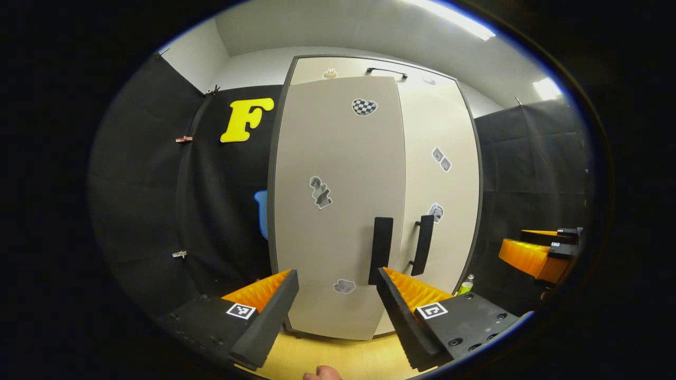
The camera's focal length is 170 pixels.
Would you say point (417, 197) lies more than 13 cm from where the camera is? yes
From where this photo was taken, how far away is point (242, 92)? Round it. about 78 cm
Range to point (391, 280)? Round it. about 12 cm
